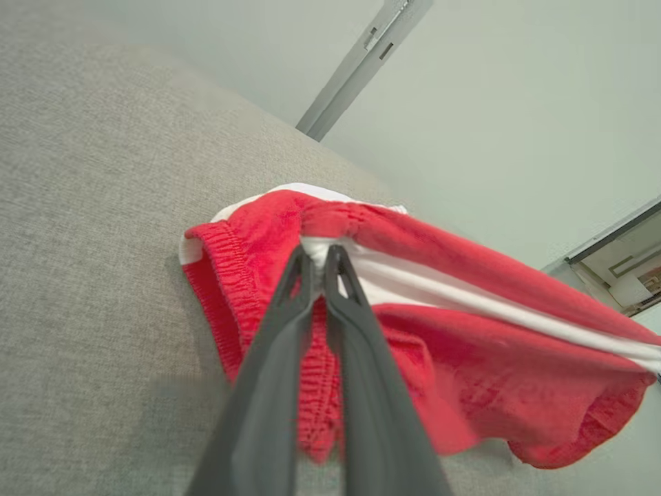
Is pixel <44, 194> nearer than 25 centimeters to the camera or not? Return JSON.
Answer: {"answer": true}
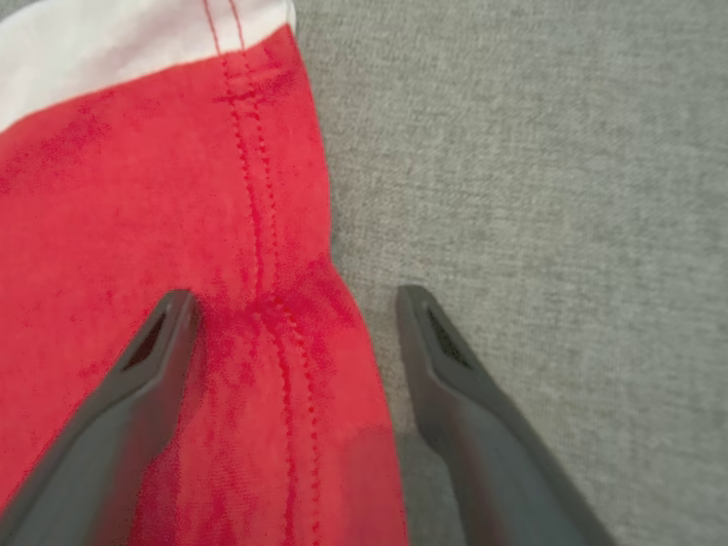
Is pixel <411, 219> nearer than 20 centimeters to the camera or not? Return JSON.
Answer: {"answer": true}
